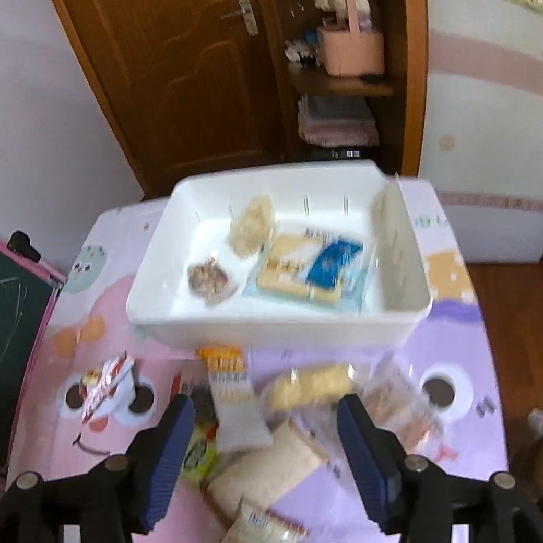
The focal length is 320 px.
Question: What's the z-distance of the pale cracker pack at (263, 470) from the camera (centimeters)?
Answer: 27.2 cm

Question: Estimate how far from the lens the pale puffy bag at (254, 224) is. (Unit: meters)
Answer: 0.421 m

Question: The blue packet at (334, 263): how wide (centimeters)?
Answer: 13.9 cm

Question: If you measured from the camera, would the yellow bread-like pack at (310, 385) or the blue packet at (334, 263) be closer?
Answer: the yellow bread-like pack

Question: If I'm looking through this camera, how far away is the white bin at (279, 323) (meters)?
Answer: 0.293 m

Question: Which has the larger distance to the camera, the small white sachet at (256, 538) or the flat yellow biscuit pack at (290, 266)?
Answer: the flat yellow biscuit pack

